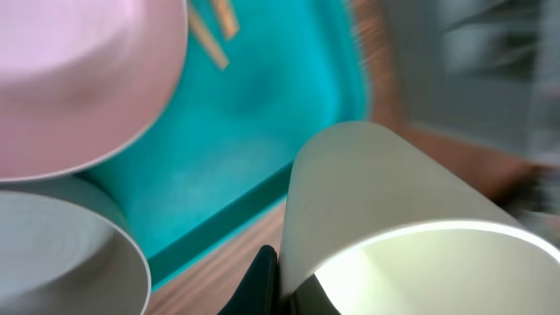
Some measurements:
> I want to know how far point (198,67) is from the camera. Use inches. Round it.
6 in.
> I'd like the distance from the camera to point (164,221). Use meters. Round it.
0.19 m.
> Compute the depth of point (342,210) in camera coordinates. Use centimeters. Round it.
7 cm.
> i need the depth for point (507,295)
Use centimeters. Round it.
9 cm.
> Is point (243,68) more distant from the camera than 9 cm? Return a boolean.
True
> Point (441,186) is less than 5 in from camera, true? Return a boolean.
True
